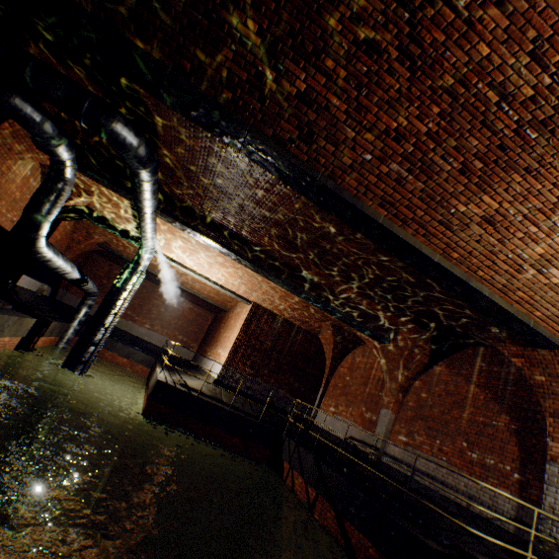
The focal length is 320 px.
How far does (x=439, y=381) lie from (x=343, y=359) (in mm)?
5556

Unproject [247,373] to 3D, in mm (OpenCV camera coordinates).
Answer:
(-1439, 4207, 13866)

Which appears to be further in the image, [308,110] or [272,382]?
[272,382]

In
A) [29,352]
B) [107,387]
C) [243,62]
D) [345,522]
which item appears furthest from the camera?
[107,387]

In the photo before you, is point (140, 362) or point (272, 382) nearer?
point (272, 382)

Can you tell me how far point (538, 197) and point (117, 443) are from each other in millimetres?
16214

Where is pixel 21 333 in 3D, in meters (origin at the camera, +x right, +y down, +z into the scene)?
(-8.71, 1.83, 10.37)

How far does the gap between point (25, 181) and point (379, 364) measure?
14.4 metres

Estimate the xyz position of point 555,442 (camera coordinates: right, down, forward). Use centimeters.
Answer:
(557, 331, 644)

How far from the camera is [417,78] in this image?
11.5ft

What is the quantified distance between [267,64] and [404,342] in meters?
9.01

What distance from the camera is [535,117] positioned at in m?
3.38

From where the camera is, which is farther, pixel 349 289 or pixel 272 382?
pixel 272 382

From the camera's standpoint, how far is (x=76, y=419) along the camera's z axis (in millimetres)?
17143

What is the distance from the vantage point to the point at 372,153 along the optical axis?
4.42 metres

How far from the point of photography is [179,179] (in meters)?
7.66

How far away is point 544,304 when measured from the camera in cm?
576

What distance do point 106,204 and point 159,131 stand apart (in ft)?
22.4

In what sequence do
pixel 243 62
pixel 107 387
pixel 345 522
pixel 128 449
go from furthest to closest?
pixel 107 387, pixel 128 449, pixel 345 522, pixel 243 62

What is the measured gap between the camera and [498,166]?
4007 mm

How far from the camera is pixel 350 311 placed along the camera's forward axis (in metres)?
10.3

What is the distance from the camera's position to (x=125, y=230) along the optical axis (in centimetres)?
1290

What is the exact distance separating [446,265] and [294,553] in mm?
8314
